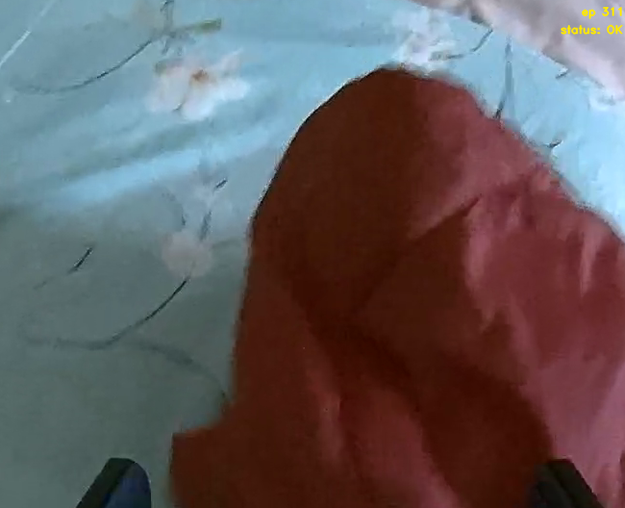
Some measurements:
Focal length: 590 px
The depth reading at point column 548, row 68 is 47.7cm.
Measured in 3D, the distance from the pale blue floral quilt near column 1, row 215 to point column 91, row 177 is 5.5cm.
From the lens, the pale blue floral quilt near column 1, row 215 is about 27.4cm away.
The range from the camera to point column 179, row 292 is 28.1cm.
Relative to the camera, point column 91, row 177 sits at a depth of 30.7cm.
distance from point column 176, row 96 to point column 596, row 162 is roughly 33.3cm
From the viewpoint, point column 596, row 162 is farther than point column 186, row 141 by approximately 10.8cm.
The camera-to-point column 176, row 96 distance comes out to 35.7cm.
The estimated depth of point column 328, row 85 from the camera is 39.9cm.
